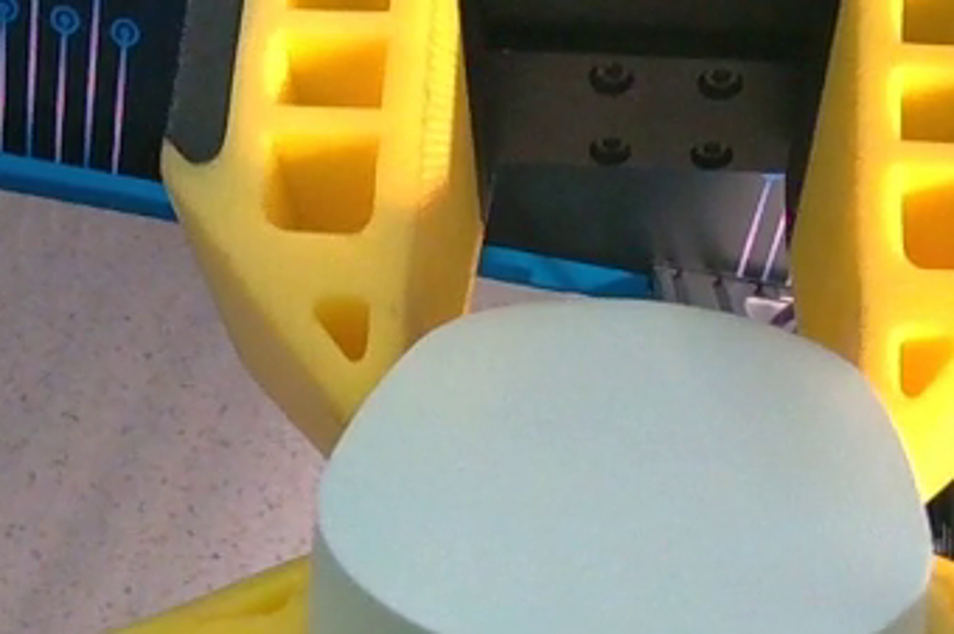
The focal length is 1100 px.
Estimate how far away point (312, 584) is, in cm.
6.5
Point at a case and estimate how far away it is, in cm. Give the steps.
Position in the image: (624, 506)
Endpoints: (310, 598), (927, 598)
Apparent span = 927 − 310 = 617 px
True span ≈ 3.5 cm
Depth = focal length × true span / apparent span = 1100 × 3.5 / 617 = 6.2 cm
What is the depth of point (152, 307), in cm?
57.0
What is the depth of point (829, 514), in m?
0.067
